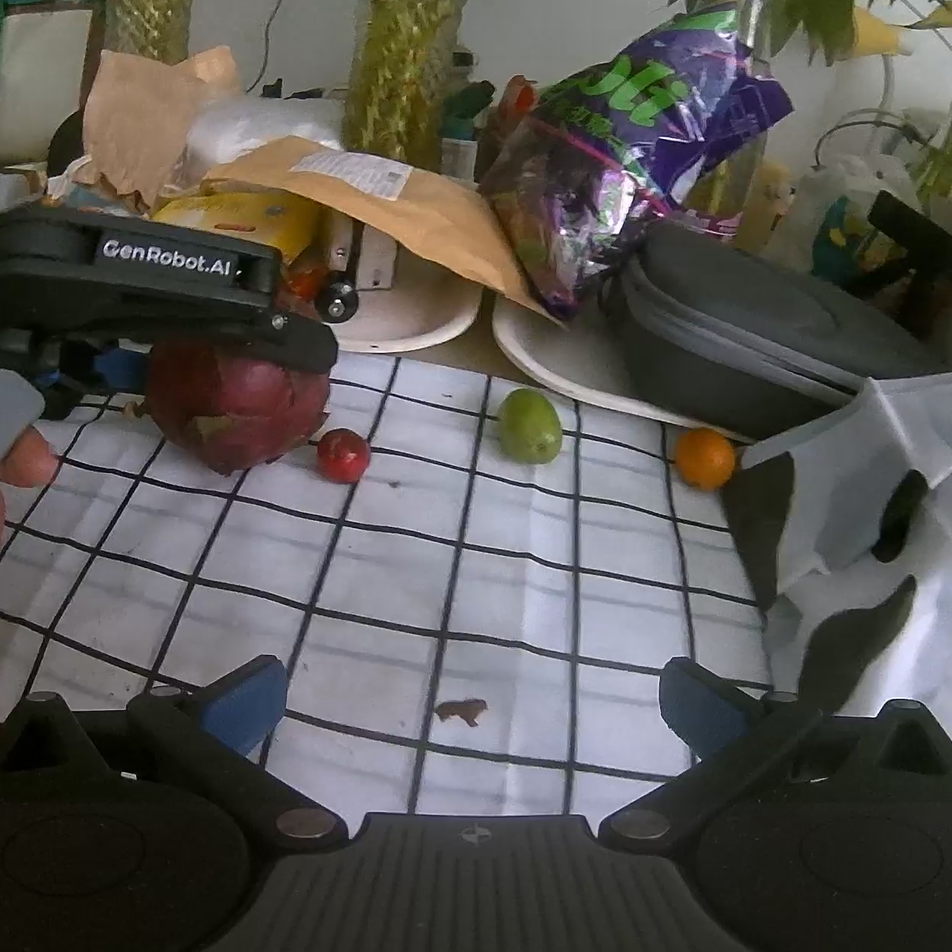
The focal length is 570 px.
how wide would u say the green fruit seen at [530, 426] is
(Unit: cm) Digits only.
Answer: 2.9
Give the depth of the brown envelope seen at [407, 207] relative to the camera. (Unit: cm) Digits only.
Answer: 25.3
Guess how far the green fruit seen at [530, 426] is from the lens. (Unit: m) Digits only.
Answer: 0.237
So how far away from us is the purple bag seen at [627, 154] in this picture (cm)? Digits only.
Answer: 24.5
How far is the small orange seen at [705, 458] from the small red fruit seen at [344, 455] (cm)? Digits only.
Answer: 16.0
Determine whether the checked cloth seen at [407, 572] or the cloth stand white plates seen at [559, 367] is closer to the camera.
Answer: checked cloth
